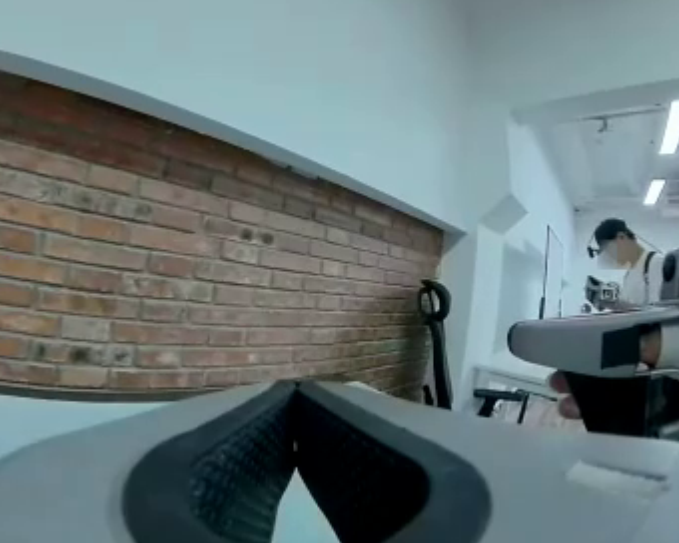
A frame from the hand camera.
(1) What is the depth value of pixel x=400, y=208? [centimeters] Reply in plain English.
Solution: Pixel x=400, y=208 has a depth from the camera of 115.8 centimeters.
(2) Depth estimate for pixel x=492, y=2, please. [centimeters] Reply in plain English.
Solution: The camera sees pixel x=492, y=2 at a depth of 149.2 centimeters.
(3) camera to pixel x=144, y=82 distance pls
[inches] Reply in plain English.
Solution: Pixel x=144, y=82 has a depth from the camera of 17.5 inches.
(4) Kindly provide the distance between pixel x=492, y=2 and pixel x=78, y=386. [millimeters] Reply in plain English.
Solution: A string stretched from pixel x=492, y=2 to pixel x=78, y=386 would measure 2797 millimeters.
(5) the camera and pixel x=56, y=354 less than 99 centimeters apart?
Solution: yes
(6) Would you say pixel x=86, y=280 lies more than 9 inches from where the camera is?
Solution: yes
